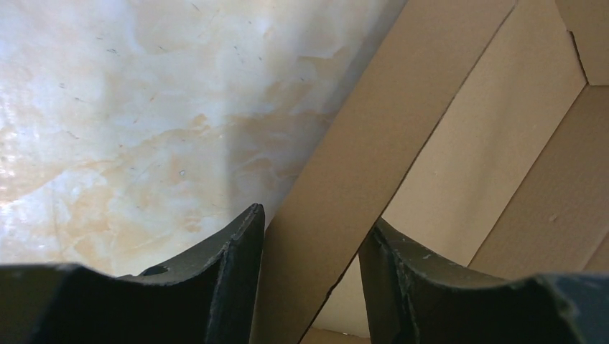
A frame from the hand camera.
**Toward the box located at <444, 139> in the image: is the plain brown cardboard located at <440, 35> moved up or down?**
down

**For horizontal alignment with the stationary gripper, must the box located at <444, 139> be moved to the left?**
Yes.

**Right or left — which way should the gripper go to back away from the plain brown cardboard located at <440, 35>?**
left

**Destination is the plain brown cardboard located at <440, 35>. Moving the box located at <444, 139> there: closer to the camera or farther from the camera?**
closer

